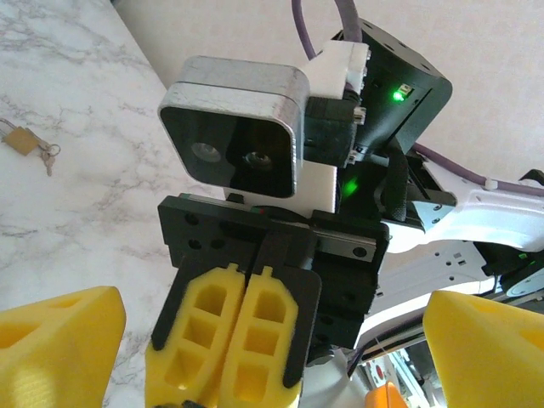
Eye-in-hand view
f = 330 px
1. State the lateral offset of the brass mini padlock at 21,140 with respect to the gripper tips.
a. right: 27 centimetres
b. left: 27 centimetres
b. left: 27 centimetres
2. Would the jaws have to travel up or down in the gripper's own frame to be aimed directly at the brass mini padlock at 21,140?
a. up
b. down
b. down
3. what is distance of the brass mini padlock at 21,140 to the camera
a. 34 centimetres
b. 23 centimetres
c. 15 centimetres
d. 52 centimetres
a. 34 centimetres
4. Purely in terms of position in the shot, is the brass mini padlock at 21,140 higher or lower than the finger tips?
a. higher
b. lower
a. higher
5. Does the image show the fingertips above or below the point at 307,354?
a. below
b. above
b. above
